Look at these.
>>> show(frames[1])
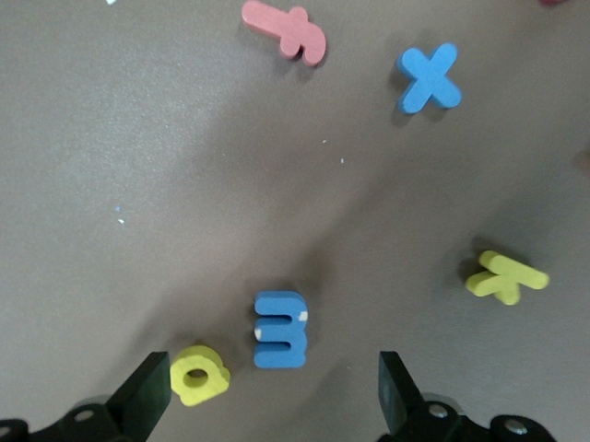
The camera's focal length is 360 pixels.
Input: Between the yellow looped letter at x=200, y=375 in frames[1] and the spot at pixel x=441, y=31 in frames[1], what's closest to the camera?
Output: The spot at pixel x=441, y=31 in frames[1]
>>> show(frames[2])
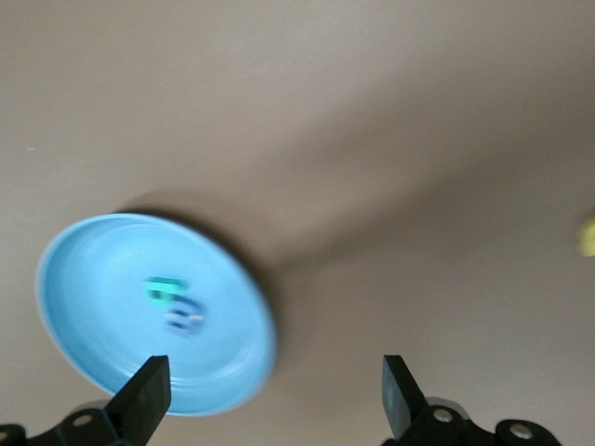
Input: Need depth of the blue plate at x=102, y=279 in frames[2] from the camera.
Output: 305mm
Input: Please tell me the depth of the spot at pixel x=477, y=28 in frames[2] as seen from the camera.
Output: 203mm
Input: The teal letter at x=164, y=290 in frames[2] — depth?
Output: 294mm
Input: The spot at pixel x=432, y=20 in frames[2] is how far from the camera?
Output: 205mm
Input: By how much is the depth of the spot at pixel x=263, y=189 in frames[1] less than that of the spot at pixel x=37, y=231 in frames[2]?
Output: 149mm
